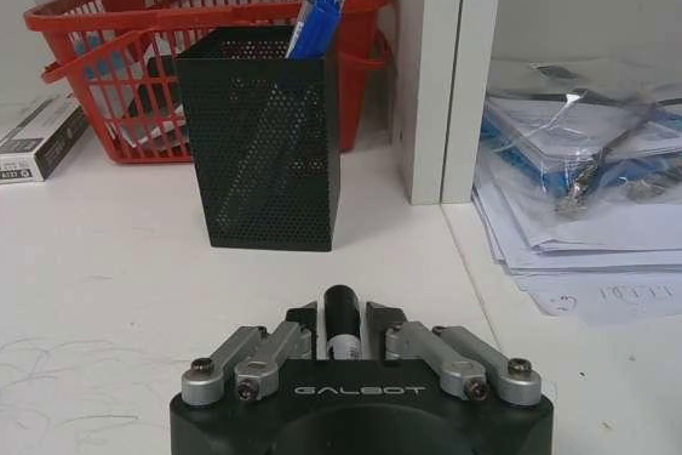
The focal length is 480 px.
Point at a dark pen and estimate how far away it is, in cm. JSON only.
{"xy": [341, 322], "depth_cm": 20.8}
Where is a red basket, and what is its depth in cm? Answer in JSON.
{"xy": [97, 30], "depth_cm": 29.6}
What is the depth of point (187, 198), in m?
0.328
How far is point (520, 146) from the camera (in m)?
0.295
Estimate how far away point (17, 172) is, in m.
0.353
